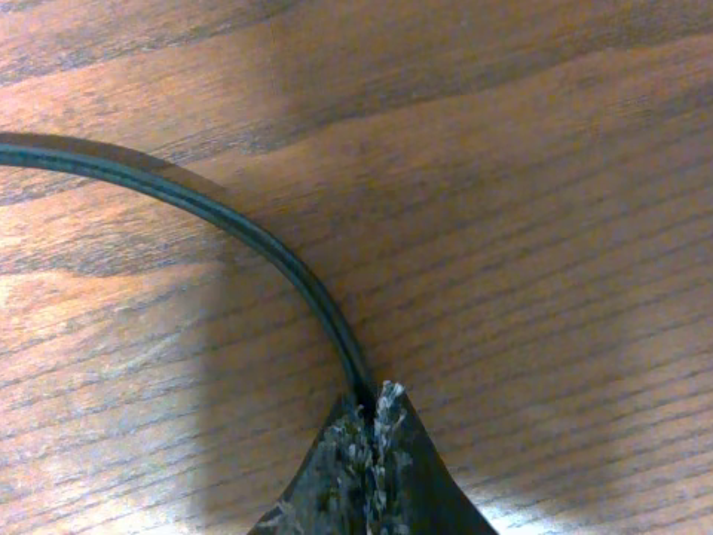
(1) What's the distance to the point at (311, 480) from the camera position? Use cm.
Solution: 6
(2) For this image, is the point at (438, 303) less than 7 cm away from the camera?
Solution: Nope.
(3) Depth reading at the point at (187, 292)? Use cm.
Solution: 10
